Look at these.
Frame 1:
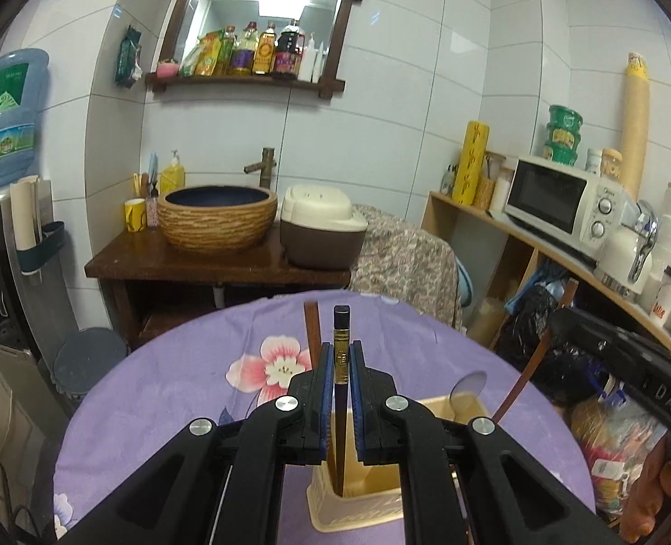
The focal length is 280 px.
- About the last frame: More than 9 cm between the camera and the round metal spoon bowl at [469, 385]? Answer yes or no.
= Yes.
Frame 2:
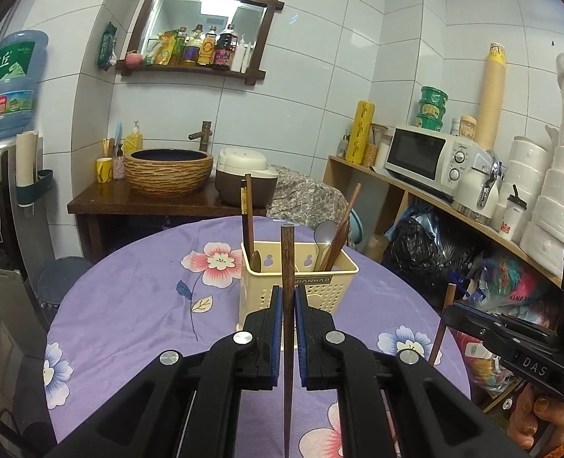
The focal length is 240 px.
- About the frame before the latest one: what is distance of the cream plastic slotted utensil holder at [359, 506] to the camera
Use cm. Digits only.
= 13.6
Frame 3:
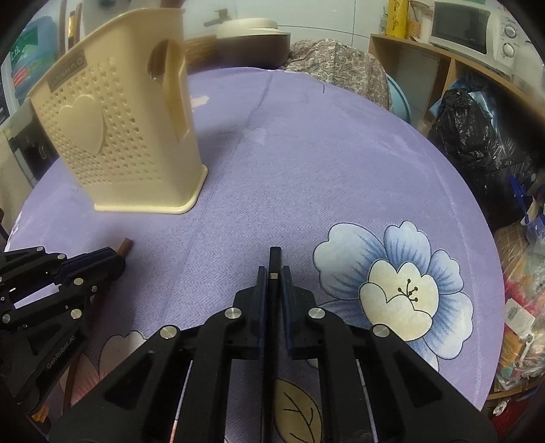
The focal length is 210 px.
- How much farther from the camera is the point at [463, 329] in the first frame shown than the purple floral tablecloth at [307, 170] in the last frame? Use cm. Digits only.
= 92.1
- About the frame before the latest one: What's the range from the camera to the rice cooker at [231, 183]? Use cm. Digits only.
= 79.2
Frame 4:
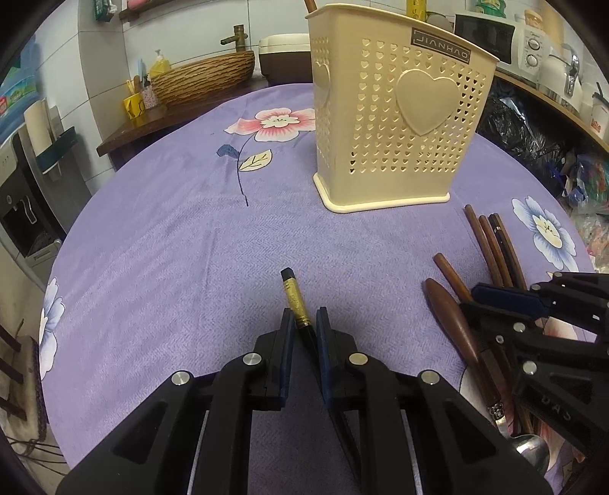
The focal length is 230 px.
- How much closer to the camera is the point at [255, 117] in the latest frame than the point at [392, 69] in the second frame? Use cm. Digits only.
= 72.6
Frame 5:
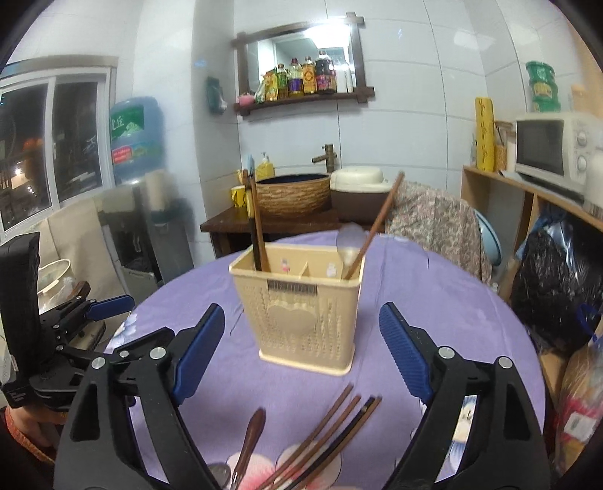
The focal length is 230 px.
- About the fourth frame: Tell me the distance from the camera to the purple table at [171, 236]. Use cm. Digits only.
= 17.1
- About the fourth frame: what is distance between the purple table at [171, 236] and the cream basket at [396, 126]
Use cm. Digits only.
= 19.1
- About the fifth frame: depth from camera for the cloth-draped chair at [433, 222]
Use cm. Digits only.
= 70.5
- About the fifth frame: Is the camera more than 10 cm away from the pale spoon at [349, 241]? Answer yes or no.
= Yes.
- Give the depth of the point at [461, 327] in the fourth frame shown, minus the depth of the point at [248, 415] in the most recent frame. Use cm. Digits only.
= -10.8
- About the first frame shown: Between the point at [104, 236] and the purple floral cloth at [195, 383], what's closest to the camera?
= purple floral cloth at [195, 383]
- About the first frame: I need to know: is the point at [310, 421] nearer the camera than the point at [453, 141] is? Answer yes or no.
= Yes.
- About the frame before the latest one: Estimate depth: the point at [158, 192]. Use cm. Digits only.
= 21.5
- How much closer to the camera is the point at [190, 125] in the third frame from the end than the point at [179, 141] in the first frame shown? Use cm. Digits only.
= 71.9
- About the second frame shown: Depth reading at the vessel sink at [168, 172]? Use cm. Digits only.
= 74.1
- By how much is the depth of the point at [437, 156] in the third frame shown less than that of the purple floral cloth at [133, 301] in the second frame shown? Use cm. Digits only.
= 12.2
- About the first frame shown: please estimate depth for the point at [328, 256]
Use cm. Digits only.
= 70.9
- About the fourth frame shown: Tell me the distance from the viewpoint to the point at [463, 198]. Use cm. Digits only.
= 20.3
